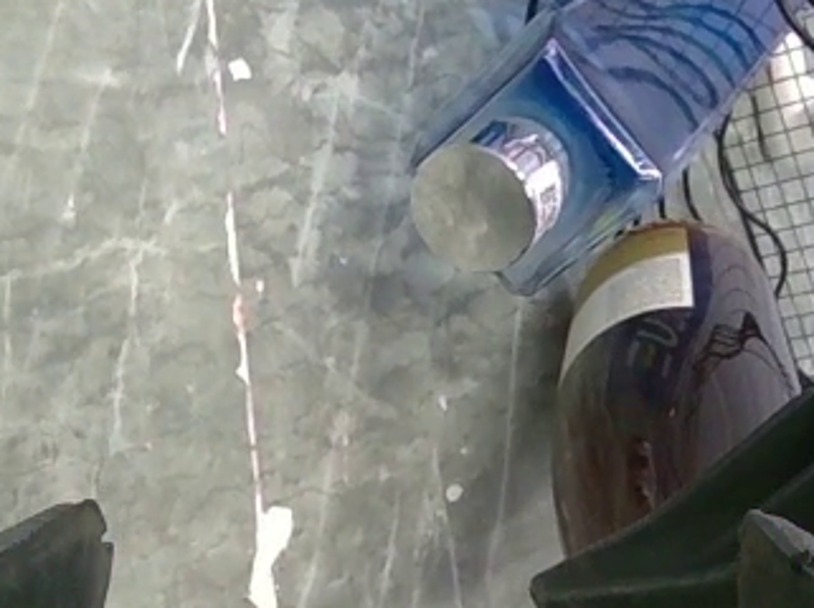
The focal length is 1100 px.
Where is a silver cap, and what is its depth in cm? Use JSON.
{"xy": [493, 176], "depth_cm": 26.9}
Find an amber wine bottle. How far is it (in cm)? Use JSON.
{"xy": [678, 361], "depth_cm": 28.3}
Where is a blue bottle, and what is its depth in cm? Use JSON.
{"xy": [589, 112], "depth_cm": 28.9}
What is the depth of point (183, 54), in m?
0.285
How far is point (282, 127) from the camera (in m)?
0.311
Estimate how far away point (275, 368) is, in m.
0.295
